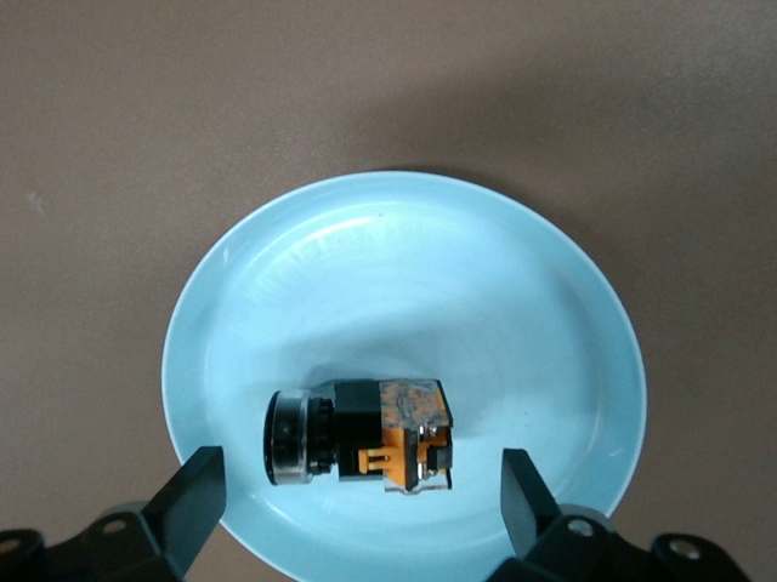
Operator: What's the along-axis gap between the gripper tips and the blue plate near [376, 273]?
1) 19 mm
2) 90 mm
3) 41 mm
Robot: 1) 19 mm
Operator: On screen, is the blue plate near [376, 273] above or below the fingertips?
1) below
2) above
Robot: 2) above
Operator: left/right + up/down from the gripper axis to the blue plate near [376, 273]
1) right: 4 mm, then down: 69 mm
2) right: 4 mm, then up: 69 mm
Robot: 2) right: 4 mm, then up: 69 mm
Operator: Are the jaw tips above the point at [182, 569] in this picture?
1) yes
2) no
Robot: 1) yes
